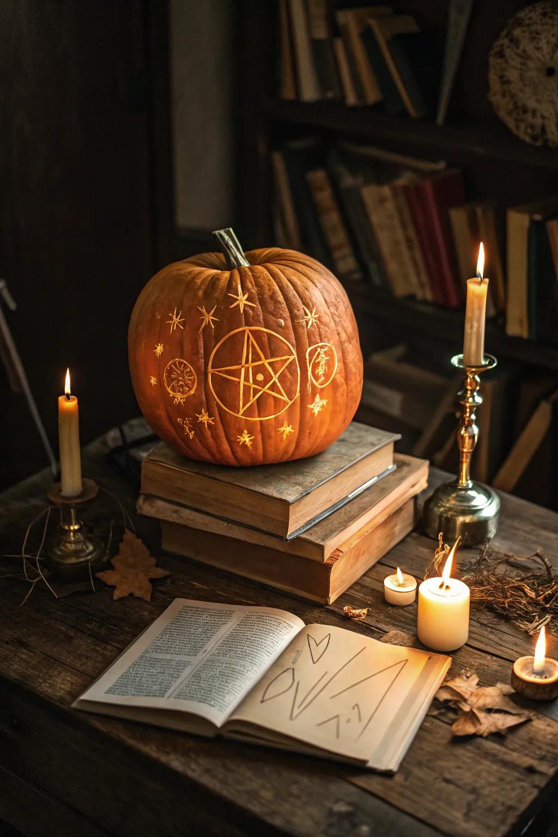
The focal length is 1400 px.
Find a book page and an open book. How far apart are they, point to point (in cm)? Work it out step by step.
Book page: pixel (196, 659), depth ≈ 148.4 cm
Open book: pixel (271, 682), depth ≈ 144.5 cm
Offset across the image ≈ 8.1 cm
Depth offset = 148.4 - 144.5 = 3.9 cm
Straight-line distance = √(offset across the image² + depth offset²) = √(8.1² + 3.9²) = 9.0 cm
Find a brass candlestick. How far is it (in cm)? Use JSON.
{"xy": [464, 494], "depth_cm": 171.3}
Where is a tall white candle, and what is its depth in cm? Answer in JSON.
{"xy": [70, 443], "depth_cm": 160.9}
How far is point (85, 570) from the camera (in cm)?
165.1
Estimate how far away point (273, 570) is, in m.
1.626
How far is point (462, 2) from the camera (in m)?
2.123
